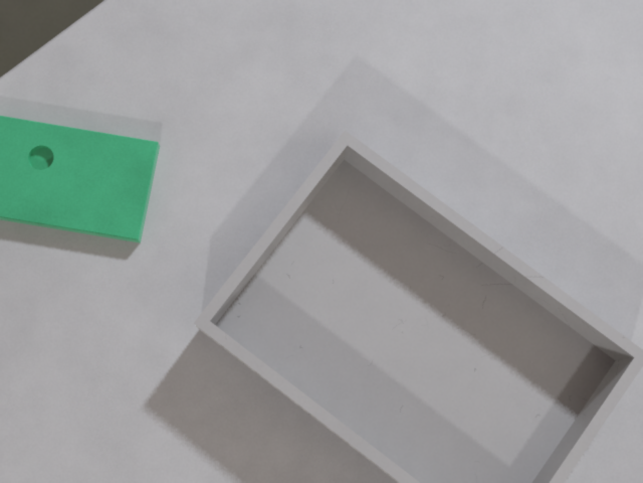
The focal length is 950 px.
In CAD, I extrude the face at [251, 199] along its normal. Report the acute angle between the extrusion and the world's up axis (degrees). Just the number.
0

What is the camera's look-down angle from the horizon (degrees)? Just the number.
79

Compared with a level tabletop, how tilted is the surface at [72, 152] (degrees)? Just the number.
0

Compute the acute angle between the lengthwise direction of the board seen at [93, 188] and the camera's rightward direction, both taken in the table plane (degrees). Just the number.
9

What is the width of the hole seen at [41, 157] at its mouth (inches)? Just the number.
0.5

